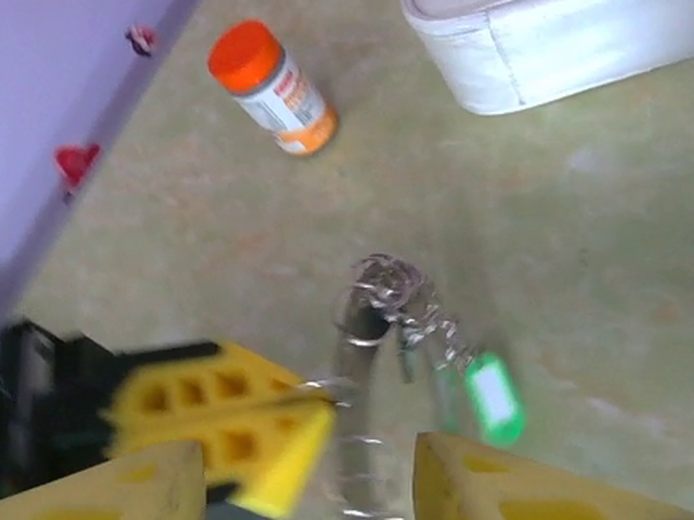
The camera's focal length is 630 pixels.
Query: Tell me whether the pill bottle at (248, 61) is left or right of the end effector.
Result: left
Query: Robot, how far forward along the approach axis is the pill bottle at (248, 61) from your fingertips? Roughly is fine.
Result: 37 centimetres
